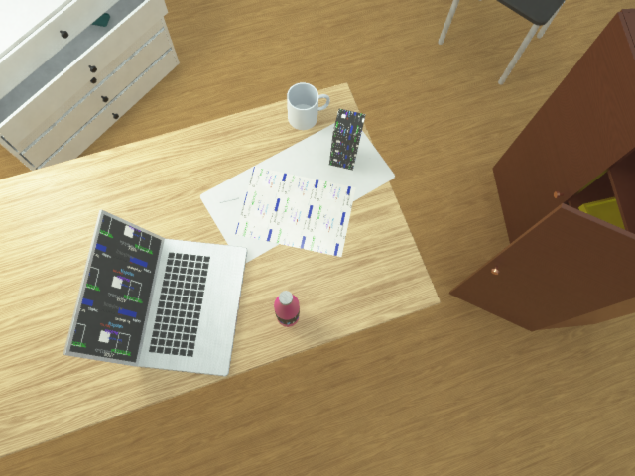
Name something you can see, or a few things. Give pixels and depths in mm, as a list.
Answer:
- box [346,138]: 1326 mm
- laptop [157,300]: 1338 mm
- mug [304,100]: 1527 mm

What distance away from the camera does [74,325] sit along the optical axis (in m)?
1.141

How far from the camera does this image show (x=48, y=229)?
4.597 feet

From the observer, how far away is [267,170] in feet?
4.849

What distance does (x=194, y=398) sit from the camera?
2.121 metres

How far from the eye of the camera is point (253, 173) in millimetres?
1474

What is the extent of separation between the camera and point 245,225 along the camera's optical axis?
142.3 cm

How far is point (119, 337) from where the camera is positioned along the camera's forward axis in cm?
124.2

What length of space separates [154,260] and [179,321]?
175mm

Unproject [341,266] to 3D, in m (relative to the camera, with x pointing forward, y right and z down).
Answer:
(1.397, 0.065, 0.076)

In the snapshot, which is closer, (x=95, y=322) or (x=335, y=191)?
(x=95, y=322)

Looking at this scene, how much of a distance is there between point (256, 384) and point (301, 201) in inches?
39.93

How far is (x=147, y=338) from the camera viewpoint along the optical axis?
1307 mm

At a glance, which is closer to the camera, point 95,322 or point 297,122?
point 95,322

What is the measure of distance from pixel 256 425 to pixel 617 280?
1.419 meters

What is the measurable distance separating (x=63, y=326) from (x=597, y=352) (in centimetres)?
208.8

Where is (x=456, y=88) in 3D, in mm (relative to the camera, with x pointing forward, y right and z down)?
(2632, 708, -760)

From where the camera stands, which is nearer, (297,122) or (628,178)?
(297,122)
